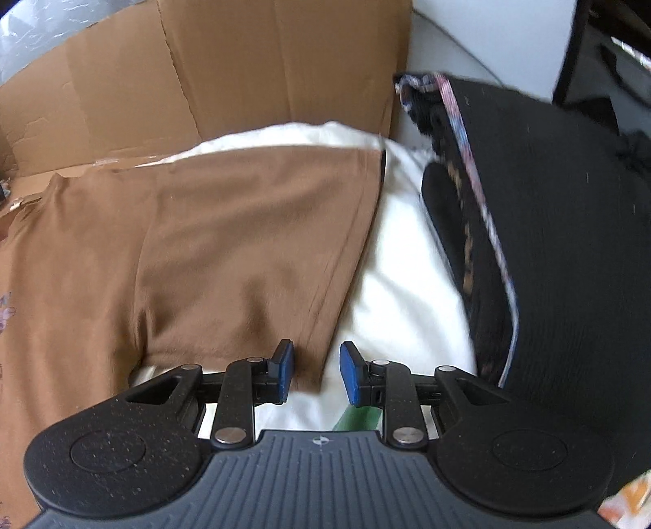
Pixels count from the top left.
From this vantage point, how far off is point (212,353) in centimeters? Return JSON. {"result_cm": 17.4}
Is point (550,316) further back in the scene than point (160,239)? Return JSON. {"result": false}
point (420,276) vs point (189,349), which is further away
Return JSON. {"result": "point (420,276)"}
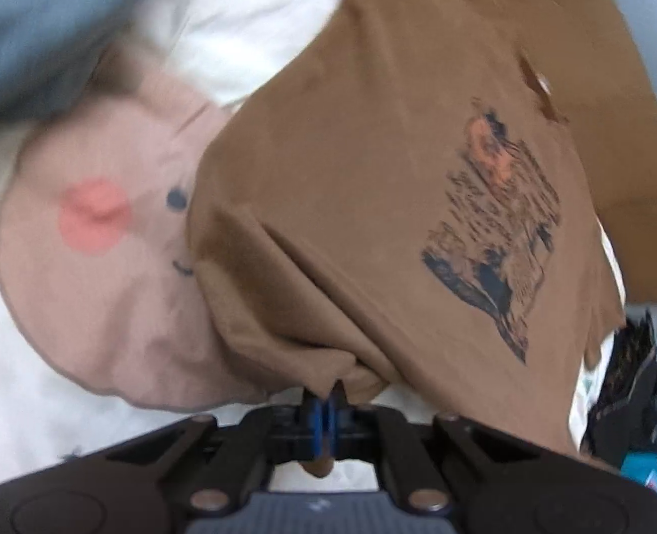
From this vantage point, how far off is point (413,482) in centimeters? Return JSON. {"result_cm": 6.2}
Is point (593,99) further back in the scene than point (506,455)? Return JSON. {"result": true}
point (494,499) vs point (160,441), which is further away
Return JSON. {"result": "point (160,441)"}
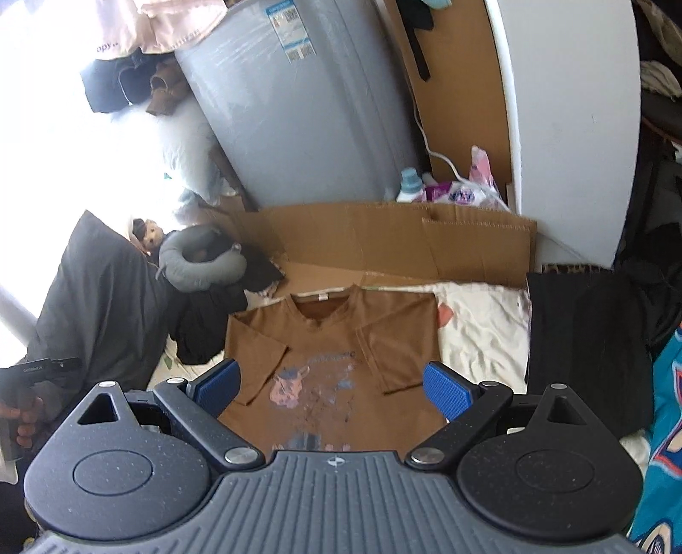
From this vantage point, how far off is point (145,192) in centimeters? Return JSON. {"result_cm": 95.4}
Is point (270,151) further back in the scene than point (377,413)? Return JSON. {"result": true}
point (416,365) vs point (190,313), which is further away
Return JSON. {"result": "point (190,313)"}
